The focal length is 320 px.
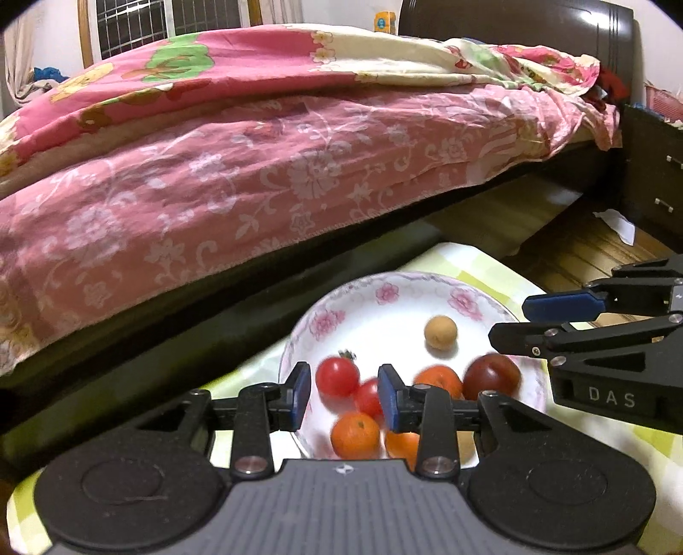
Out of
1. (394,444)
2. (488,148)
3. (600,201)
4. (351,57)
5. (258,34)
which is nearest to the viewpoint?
(394,444)

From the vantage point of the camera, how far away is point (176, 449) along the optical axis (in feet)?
0.20

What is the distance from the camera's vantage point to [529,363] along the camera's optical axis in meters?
0.20

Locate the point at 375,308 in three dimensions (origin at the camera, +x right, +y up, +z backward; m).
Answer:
(0.026, -0.010, -0.260)

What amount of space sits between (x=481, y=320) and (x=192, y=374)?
23.4cm

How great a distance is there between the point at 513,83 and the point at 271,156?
1.746 ft

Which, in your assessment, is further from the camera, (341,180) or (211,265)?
(341,180)

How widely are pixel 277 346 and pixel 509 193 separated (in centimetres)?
37.1

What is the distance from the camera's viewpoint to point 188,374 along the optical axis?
22.3 cm

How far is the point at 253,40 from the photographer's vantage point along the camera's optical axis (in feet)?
0.76

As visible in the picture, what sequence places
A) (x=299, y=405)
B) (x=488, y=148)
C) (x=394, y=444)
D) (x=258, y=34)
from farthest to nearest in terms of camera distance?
(x=488, y=148)
(x=258, y=34)
(x=394, y=444)
(x=299, y=405)

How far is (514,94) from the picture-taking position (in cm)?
38.3

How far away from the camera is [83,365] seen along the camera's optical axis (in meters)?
0.18

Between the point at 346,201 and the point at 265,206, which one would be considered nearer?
the point at 265,206

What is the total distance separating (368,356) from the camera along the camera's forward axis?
238mm

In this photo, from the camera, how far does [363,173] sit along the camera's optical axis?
0.25m

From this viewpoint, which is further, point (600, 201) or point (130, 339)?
point (600, 201)

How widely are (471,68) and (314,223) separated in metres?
0.36

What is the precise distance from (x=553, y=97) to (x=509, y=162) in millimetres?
314

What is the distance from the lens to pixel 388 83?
25.8 cm

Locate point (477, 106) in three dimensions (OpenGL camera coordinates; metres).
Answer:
(0.157, 0.222, -0.300)

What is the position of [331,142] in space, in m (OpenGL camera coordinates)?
(-0.009, 0.118, -0.224)

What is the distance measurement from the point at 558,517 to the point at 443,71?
428mm
